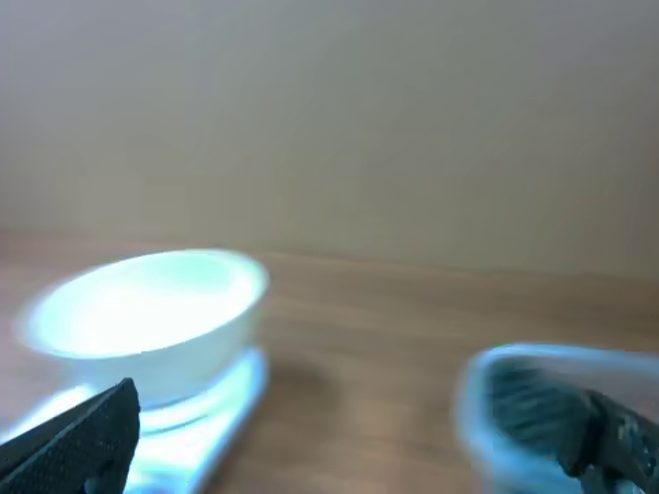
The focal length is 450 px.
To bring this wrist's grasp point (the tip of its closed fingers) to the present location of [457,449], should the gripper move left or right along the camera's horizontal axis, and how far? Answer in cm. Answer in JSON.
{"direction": "right", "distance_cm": 9.2}

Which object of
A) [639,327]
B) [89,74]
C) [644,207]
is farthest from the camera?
[89,74]

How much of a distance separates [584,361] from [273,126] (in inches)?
18.99

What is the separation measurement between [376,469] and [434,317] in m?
0.22

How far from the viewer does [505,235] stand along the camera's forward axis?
0.59m

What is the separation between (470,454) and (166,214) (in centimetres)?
58.6

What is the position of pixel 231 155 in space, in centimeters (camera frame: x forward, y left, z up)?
(66.3, 14.2, 13.4)

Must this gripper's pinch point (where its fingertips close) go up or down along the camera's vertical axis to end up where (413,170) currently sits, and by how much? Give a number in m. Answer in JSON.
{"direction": "up", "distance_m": 0.137}

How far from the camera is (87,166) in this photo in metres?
0.74

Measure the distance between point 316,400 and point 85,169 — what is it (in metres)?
0.59

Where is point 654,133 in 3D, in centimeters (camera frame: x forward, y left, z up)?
(49.6, -38.2, 13.3)

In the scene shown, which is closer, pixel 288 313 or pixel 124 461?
pixel 124 461

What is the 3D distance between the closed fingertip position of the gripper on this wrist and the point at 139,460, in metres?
0.28

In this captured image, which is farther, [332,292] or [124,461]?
[332,292]

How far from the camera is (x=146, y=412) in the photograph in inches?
12.69

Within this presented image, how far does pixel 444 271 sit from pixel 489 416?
36.1 centimetres

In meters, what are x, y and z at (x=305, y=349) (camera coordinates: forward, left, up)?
(0.459, 0.024, -0.105)

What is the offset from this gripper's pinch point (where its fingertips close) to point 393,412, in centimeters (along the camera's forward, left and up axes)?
(27.5, -4.8, -10.4)

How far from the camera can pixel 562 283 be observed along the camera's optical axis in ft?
1.86

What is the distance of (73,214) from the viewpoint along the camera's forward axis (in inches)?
31.06

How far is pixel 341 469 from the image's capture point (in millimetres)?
319

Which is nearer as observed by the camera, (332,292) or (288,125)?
(332,292)

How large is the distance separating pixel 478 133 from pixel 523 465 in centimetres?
42.5

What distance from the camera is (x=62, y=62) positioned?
68.6 cm

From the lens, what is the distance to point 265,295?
56.6 cm

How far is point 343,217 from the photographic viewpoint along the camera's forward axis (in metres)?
0.65

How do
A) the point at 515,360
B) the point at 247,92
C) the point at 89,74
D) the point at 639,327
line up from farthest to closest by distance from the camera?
the point at 89,74, the point at 247,92, the point at 639,327, the point at 515,360
